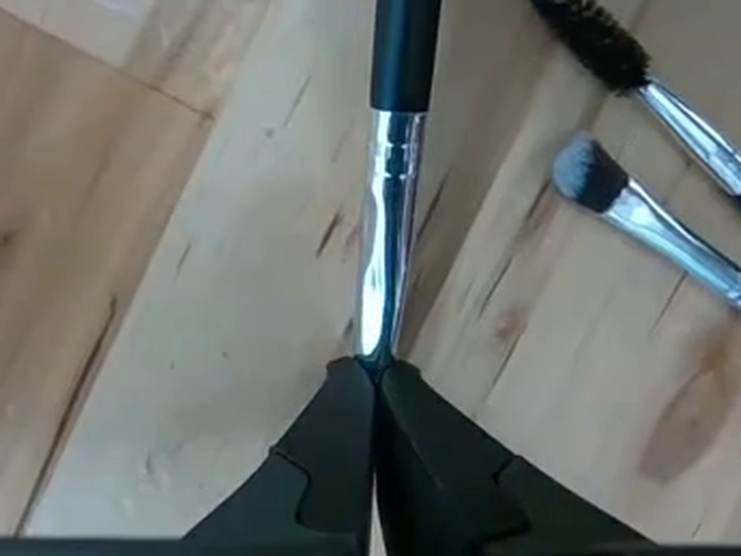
(1) image from the wrist: is it up or down to get on the silver ferrule at pixel (376,320)
Solution: Up
(2) So how far away from us is the slim brush at pixel (398,18) in this picture, in centimeters?
Solution: About 9.1 centimetres
(3) What is the forward (approach-axis) distance from the jaw tips to the spoolie at pixel (634,69), in centimeters?
Solution: About 1.7 centimetres
(4) If I want the fingers aimed exactly at the slim brush at pixel (398,18), how do I shift them without going forward, in centimeters?
Solution: Right 0.0 centimetres, then up 5.7 centimetres
(5) tool tip to the flat brush at pixel (701,262), distance please
I need it in centimeters.
Solution: About 6.4 centimetres
(6) distance camera the silver ferrule at pixel (376,320)
I need it in centimeters.
Solution: About 10.6 centimetres
(7) Quick one: is the spoolie at pixel (634,69) leftward of the tool tip?
Solution: No
